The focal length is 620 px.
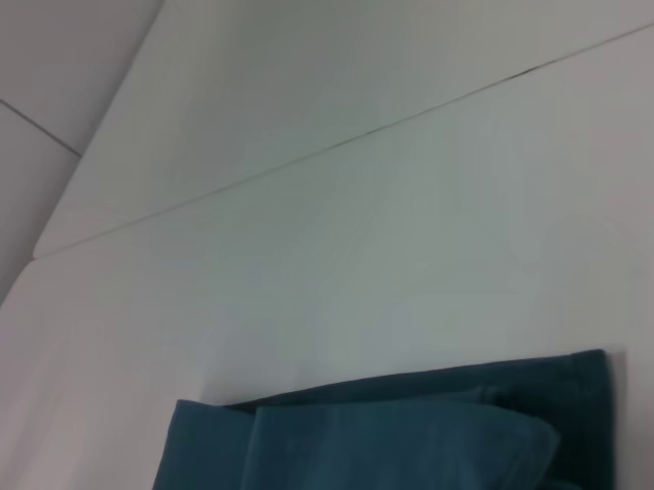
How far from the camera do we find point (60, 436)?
51.6 cm

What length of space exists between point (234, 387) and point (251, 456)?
0.244 ft

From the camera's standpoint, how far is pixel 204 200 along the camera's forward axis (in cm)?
57.6

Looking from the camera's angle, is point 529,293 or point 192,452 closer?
point 529,293

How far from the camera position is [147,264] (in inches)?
22.96

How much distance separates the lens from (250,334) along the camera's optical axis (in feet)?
1.38

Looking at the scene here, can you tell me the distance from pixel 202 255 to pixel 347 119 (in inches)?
6.53

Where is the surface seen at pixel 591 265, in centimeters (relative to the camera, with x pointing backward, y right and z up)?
(-28.1, 11.6, -0.8)

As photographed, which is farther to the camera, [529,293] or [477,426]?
[529,293]

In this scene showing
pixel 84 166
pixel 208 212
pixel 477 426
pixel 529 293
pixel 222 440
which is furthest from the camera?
pixel 84 166

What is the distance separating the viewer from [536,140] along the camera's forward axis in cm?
34.3

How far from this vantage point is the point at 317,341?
37.3 centimetres

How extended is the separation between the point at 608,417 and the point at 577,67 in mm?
207

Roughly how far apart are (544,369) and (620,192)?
9.6cm

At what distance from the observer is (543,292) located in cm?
28.9

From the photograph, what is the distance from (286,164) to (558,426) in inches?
12.99

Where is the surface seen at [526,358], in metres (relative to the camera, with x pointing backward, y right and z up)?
(-0.272, 0.085, -0.049)

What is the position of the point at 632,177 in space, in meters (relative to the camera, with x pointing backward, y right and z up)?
(-0.292, 0.139, 0.033)

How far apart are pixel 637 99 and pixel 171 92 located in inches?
24.67

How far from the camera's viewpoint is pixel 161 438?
423mm

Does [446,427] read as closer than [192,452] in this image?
Yes

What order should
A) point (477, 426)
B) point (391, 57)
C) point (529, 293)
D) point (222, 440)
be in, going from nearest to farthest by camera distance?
point (477, 426) < point (529, 293) < point (222, 440) < point (391, 57)

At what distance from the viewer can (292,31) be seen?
0.65 meters
